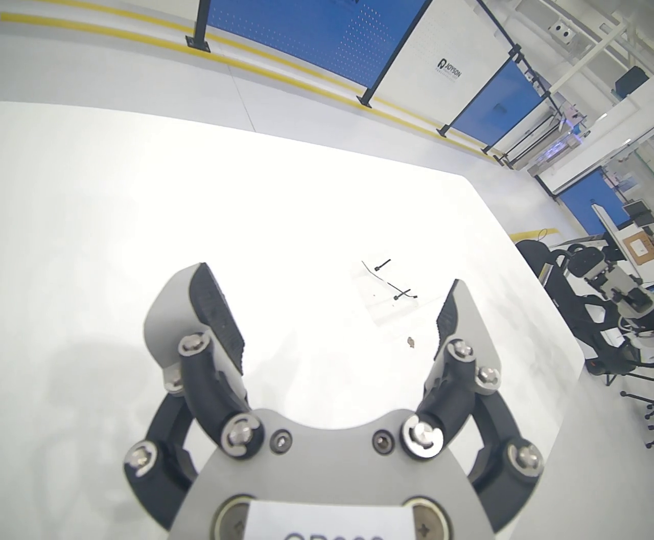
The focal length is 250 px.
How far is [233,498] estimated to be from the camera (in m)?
0.050

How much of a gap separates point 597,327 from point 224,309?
1612mm

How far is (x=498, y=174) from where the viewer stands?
3430 mm

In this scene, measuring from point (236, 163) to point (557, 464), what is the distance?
229.0cm

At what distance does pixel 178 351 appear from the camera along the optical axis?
0.080 m

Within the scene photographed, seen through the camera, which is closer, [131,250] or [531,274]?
[131,250]

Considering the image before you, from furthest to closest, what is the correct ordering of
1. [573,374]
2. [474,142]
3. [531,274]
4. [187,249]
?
[474,142], [531,274], [573,374], [187,249]

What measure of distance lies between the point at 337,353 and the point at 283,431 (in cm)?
19.4

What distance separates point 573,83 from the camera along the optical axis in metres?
3.552

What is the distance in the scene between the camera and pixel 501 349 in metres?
0.392

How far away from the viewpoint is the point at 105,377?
5.88 inches

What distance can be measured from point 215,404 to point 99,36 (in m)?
1.759

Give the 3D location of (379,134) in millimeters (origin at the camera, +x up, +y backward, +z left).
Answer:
(1189, -2125, -412)

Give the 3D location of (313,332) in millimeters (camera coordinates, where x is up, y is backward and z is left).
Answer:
(-63, -248, 19)

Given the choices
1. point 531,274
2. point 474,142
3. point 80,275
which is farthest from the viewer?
point 474,142

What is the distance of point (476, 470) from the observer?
0.067 m

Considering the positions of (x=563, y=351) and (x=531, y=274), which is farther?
(x=531, y=274)

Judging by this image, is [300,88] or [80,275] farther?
[300,88]

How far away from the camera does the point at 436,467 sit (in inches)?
2.12

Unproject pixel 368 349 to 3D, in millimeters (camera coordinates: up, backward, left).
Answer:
(-88, -271, -40)

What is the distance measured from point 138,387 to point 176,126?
28.9 cm

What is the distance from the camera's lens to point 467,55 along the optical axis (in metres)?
2.139

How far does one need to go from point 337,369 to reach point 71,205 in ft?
0.889
